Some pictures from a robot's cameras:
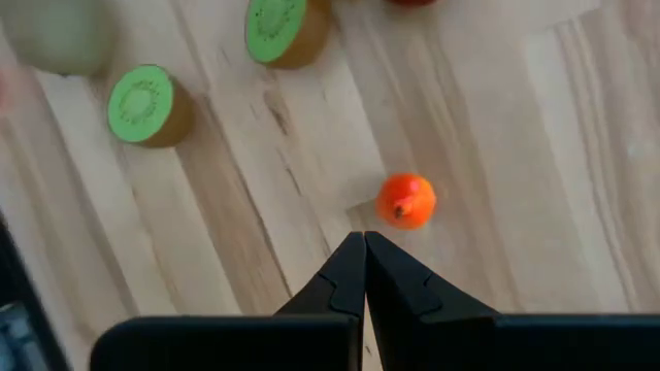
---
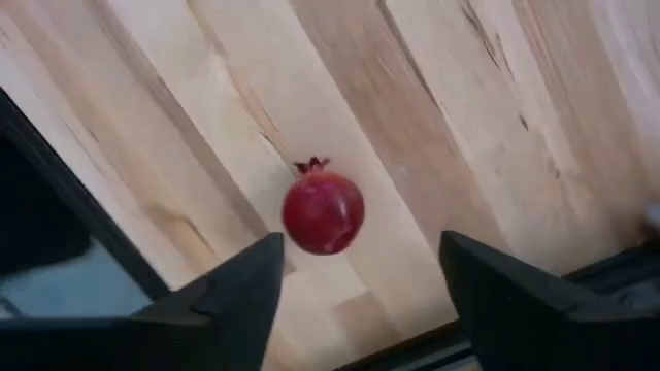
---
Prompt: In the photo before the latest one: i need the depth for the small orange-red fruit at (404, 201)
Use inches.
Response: ~6.8in.

